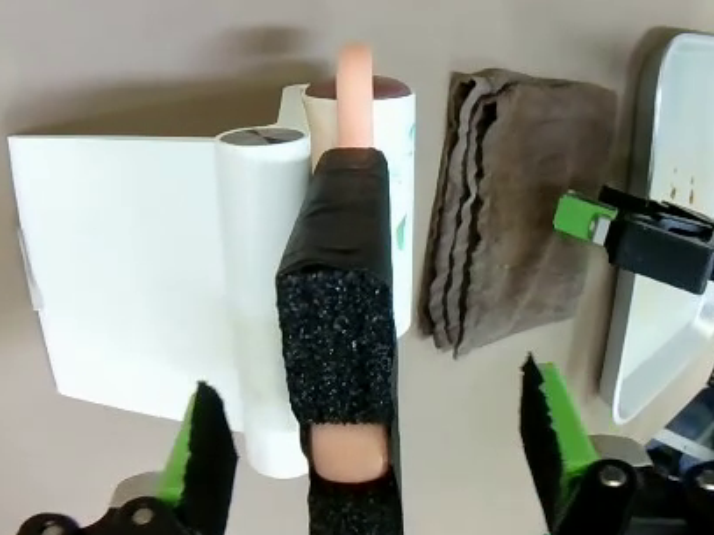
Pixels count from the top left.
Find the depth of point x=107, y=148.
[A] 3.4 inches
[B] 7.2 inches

[B]

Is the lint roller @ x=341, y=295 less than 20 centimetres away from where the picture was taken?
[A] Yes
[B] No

[A]

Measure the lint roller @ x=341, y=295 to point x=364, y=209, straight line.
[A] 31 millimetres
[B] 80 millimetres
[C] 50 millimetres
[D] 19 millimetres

[A]

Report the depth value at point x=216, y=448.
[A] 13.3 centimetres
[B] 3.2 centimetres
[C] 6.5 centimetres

[A]

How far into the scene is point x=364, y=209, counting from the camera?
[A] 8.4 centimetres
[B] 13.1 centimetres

[B]

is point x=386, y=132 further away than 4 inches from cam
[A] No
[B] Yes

[B]

